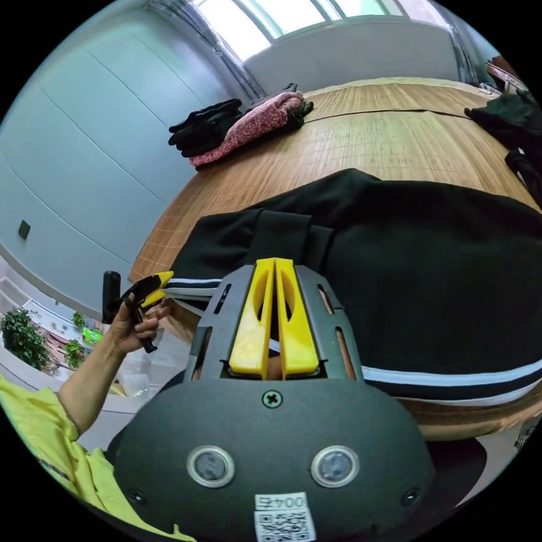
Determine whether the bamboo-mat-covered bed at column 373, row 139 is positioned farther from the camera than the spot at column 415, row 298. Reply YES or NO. YES
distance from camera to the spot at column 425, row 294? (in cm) Its depth is about 16.7 centimeters.
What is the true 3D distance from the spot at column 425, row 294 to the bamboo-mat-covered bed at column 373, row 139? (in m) Around 0.522 meters, point to point.
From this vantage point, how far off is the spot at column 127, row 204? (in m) The camera is 1.323 meters from the spot at column 127, row 204.
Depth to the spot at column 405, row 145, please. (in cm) Looks like 32.4 centimeters.
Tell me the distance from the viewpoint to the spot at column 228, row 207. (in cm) Depth: 59.7 centimeters.
